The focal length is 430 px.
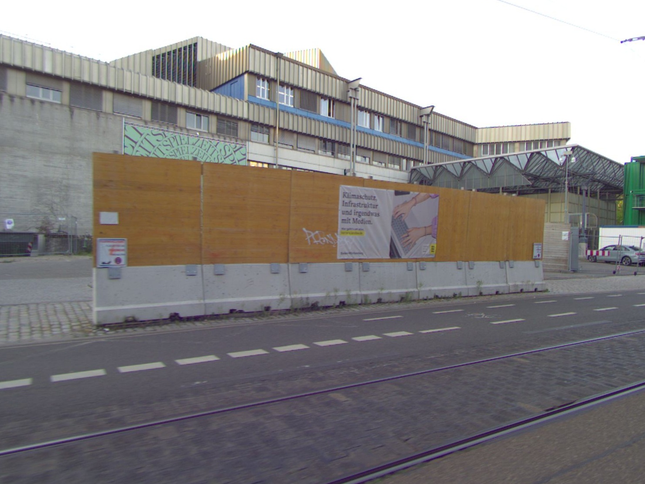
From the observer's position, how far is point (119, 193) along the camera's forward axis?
771 cm

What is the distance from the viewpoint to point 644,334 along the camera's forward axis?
756 centimetres

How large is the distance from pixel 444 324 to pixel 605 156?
4039 centimetres

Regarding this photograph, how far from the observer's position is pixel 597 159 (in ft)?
131

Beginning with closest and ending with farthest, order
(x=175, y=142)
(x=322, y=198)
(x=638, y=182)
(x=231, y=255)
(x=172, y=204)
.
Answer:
(x=172, y=204) → (x=231, y=255) → (x=322, y=198) → (x=175, y=142) → (x=638, y=182)

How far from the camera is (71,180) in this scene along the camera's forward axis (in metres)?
24.9

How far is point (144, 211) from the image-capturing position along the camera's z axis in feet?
26.1

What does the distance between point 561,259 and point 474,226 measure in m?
12.9

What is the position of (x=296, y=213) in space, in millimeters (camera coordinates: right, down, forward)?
(-596, -616, 9735)

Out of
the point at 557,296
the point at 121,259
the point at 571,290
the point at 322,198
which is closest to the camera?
the point at 121,259

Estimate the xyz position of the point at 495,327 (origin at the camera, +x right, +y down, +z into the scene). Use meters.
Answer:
(3.06, 1.46, 7.85)

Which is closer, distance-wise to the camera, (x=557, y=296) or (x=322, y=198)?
(x=322, y=198)

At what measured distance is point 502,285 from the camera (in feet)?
45.8

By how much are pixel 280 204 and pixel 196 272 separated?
2.36 m

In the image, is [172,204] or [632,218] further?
[632,218]

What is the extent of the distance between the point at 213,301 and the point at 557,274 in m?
17.3

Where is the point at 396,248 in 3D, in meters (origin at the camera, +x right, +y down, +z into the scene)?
(1.95, 0.17, 11.57)

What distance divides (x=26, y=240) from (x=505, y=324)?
21.3 metres

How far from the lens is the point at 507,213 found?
14.2 m

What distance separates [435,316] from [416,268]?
3.24 m

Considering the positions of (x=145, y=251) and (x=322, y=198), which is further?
(x=322, y=198)

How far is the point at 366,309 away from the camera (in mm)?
9818

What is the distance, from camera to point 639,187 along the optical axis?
37.1m
